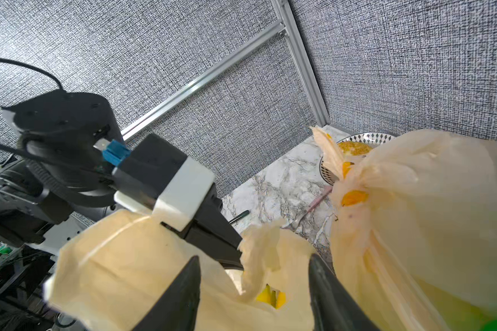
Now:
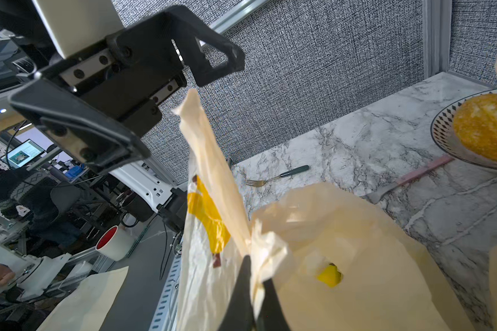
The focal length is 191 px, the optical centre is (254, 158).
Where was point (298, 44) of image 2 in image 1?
[225, 116]
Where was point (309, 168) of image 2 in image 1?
[249, 212]
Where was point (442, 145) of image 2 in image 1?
[325, 177]
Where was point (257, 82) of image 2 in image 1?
[198, 147]
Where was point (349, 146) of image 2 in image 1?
[276, 187]
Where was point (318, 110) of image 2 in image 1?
[252, 162]
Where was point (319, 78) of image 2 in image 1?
[247, 137]
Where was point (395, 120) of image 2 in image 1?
[303, 163]
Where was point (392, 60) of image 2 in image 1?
[295, 119]
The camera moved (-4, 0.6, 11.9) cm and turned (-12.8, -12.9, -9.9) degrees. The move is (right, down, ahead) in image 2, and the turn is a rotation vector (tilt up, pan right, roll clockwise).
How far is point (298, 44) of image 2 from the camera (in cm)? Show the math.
Same point in image 1: (225, 116)
Lens distortion: small, but non-square pixels can throw off triangulation
Estimated depth ≈ 58.1 cm
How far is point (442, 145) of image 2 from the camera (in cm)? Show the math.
Same point in image 1: (325, 177)
Lens distortion: small
Without the rotation = (325, 177) rotated by (12.8, 12.9, 9.9) degrees = (378, 151)
Disparity in x = 378 − 442 = -64 px
Pixels from centre = 378 − 254 = 124 px
Depth = (focal length × move right − pixels from centre × move ahead) ÷ disparity = (191 × (-4) − 124 × 11.9) ÷ (-64) = (-764 − 1475.6) ÷ (-64) = -2239.6 ÷ (-64) = 35.0 cm
